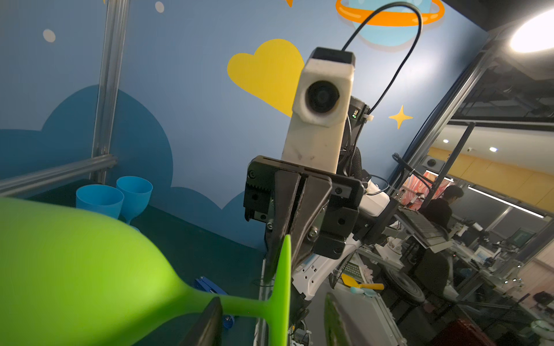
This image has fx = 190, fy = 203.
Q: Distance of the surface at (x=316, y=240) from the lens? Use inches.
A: approximately 6.4 inches
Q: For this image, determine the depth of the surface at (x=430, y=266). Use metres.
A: approximately 2.050 metres
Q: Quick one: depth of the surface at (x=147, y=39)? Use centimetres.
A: approximately 59.8 centimetres
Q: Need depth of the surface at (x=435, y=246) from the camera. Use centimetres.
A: approximately 65.3 centimetres
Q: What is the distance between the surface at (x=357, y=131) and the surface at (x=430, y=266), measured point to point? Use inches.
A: approximately 99.5 inches
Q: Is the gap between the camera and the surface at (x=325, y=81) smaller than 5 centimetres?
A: no
